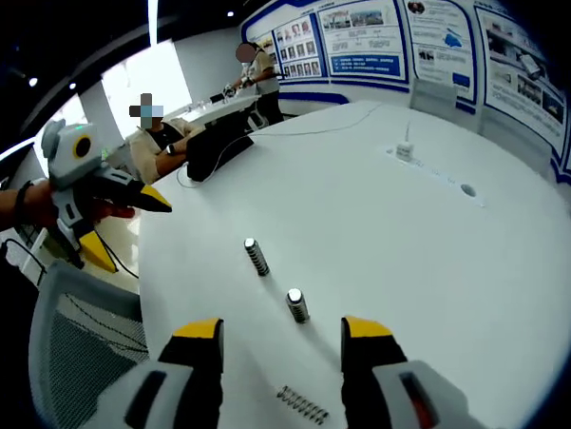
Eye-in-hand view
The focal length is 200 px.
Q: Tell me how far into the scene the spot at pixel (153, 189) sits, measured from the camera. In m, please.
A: 0.207 m.
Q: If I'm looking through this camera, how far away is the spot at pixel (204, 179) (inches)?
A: 19.2 in.
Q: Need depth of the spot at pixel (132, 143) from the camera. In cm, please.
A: 83.2 cm.
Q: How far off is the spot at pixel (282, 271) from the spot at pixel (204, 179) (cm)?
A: 36.3 cm.
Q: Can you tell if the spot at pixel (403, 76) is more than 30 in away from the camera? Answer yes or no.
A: Yes.
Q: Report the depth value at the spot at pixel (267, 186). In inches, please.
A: 15.5 in.
